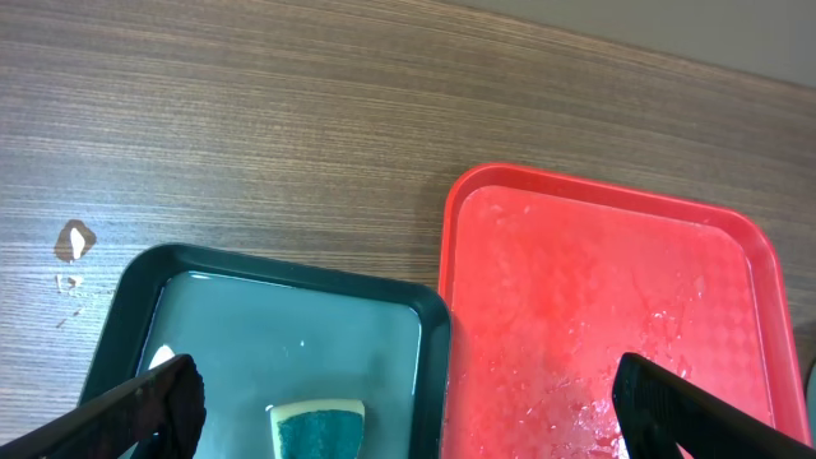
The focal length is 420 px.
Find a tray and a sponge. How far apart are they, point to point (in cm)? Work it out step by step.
Tray: at (296, 332), depth ≈ 26.8 cm
Sponge: at (315, 425), depth ≈ 22.9 cm
Offset in the image plane ≈ 4.7 cm
Depth offset = 26.8 − 22.9 = 3.9 cm
Straight-line distance = √(offset in the image plane² + depth offset²) = √(4.7² + 3.9²) = 6.1 cm
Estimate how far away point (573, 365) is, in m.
0.30
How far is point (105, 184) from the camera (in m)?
0.27
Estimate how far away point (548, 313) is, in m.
0.31
